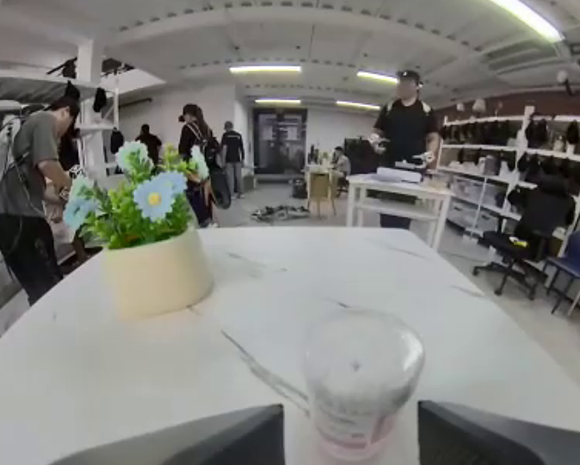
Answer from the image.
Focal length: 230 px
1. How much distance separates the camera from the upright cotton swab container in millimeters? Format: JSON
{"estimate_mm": 73}
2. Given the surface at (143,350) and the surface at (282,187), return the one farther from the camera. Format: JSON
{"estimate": "surface at (282,187)"}
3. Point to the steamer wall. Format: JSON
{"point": null}
